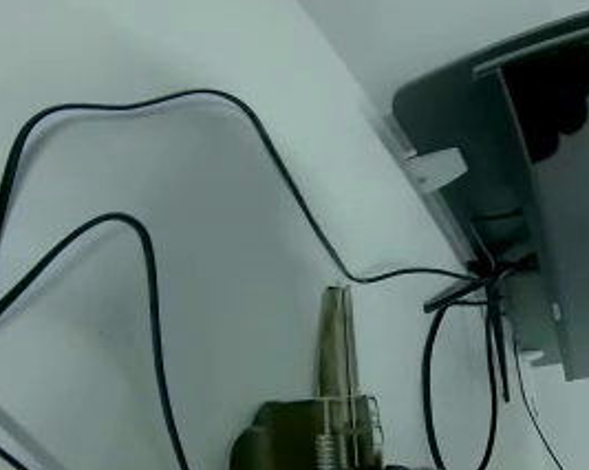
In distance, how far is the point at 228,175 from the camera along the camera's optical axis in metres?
0.148

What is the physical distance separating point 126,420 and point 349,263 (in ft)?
0.470

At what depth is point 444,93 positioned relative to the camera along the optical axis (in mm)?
271

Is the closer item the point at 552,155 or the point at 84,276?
the point at 84,276

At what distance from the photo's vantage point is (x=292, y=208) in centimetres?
17.3

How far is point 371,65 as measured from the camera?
32.4cm

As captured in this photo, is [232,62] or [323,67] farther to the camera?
[323,67]

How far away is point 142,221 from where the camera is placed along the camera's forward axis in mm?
112

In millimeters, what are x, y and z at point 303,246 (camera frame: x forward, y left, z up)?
(169, -4, -5)

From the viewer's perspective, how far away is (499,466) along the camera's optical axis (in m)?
0.314

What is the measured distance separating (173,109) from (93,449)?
4.74 inches

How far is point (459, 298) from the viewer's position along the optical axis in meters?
0.318

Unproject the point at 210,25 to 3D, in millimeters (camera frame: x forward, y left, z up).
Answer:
(171, 47, 109)

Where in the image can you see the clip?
[332, 391]

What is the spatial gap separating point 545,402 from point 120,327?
3.807ft

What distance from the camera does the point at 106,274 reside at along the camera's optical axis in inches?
3.81

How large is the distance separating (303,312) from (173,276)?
6.4cm

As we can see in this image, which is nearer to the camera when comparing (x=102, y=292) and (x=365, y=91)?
(x=102, y=292)
